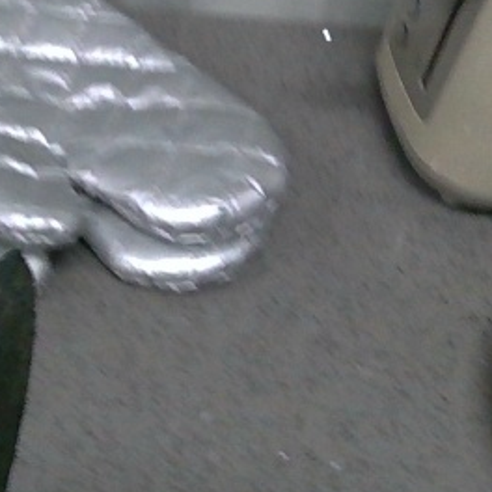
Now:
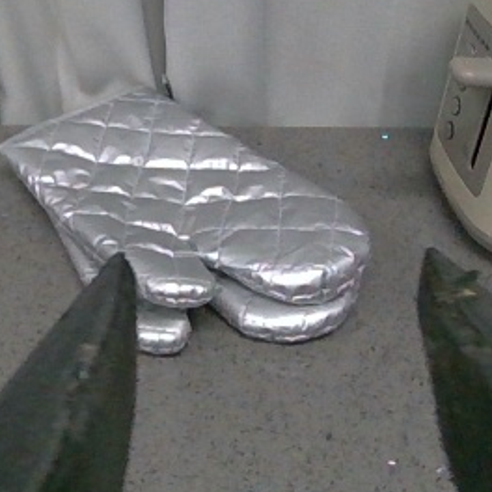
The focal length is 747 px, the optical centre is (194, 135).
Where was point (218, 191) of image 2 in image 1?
[108, 90]
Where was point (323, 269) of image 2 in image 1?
[219, 204]
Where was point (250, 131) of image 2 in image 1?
[164, 15]
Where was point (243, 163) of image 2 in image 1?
[143, 56]
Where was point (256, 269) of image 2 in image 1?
[136, 198]
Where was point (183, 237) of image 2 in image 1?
[54, 148]
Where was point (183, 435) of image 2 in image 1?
hidden
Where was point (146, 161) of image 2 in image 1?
[23, 45]
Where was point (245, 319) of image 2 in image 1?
[118, 259]
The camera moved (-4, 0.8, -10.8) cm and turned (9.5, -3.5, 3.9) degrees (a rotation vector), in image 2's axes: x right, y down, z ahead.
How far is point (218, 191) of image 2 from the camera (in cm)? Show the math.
In image 1: (108, 90)
Lens distortion: small
Corrected for the turn = (108, 90) rotated by (-9.5, 3.5, -3.9) degrees = (155, 218)
Shift in x = 155 - 218 = -63 px
Pixels from centre = 155 - 194 = -39 px
Depth = (focal length * move right - pixels from centre * move ahead) / shift = (747 * (-4) - (-39) * (-10.8)) / (-63) = (-2988 - 421.2) / (-63) = -3409.2 / (-63) = 54.1 cm
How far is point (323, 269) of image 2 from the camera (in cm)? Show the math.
In image 1: (219, 204)
Lens distortion: small
Corrected for the turn = (219, 204) rotated by (-9.5, 3.5, -3.9) degrees = (275, 329)
Shift in y = 329 - 269 = 60 px
Pixels from centre = 329 - 135 = 194 px
Depth = (focal length * move down - pixels from centre * move ahead) / shift = (747 * 0.8 - 194 * (-10.8)) / 60 = (597.6 - (-2095.2)) / 60 = 2692.8 / 60 = 44.9 cm
